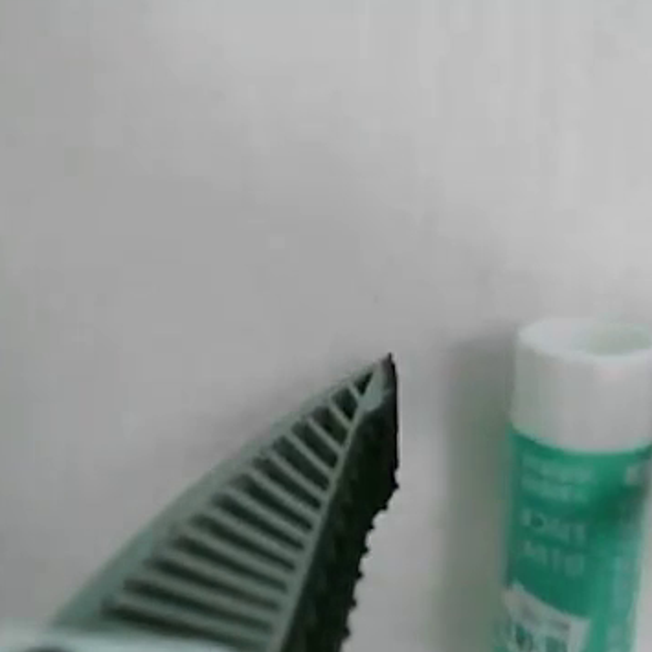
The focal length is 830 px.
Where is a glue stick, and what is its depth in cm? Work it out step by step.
Location: (579, 529)
Endpoints: (507, 494), (645, 503)
Apparent size = √((645 - 507)² + (503 - 494)²) = 138 px
True size ≈ 2.0 cm
Distance from the camera = focal length · true size / apparent size = 830 · 2.0 / 138 = 12.0 cm
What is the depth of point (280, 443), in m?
0.108
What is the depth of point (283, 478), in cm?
10.3
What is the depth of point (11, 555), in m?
0.151
